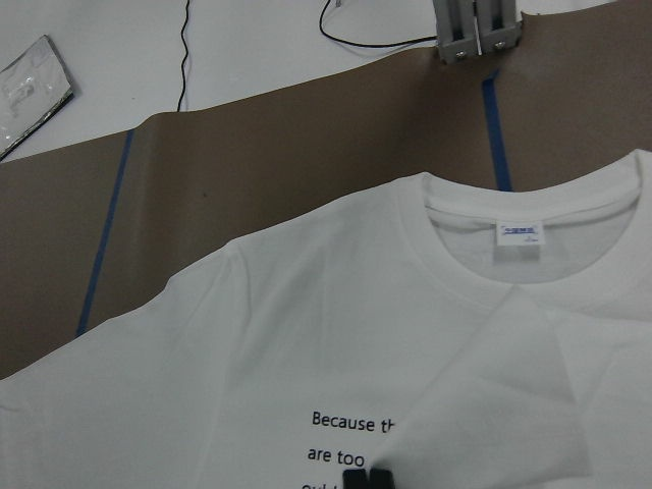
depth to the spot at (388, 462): 20.5 cm
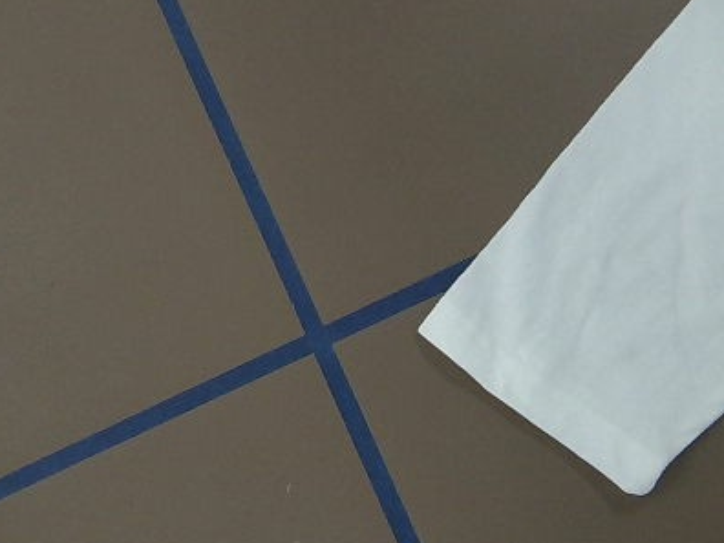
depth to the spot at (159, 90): 44.6 cm
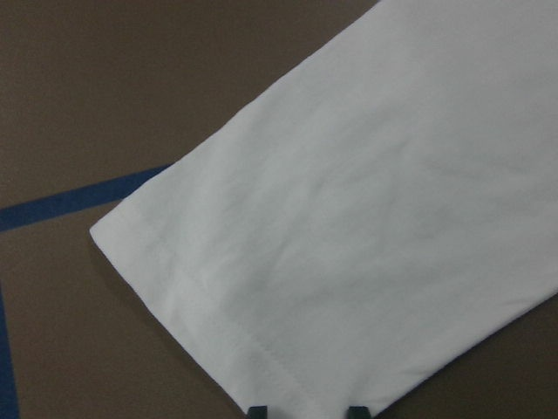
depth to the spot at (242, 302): 16.3 cm
